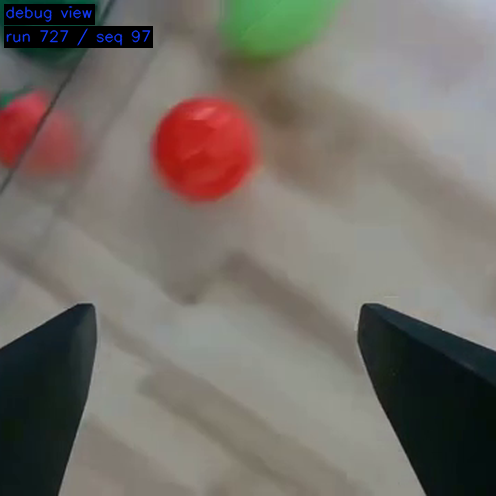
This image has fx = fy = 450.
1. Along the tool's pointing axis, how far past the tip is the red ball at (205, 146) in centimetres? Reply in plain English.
In the gripper's forward direction, the gap from the tips to the red ball at (205, 146) measures 12.6 centimetres.
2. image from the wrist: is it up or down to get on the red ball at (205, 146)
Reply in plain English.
To face the red ball at (205, 146) head-on, the arm should shift in its camera frame up.
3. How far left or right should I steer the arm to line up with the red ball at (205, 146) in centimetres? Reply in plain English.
Lining my fingers up with the red ball at (205, 146) takes a sideways move of 0.7 centimetres to the left.
